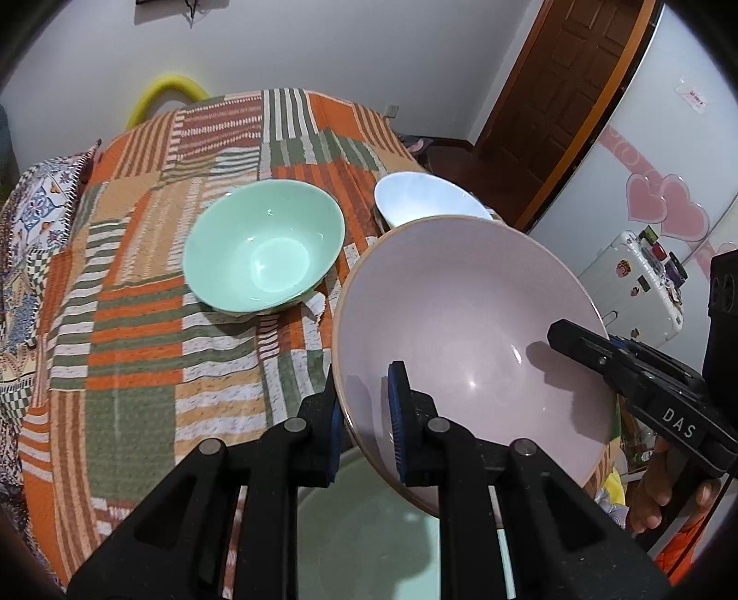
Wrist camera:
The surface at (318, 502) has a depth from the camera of 5.3 in.
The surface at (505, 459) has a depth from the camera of 2.5 in.
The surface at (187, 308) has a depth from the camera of 8.7 in.
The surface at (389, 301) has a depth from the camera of 5.6 in.
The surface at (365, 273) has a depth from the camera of 5.0 in.
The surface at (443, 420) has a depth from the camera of 3.0 in.
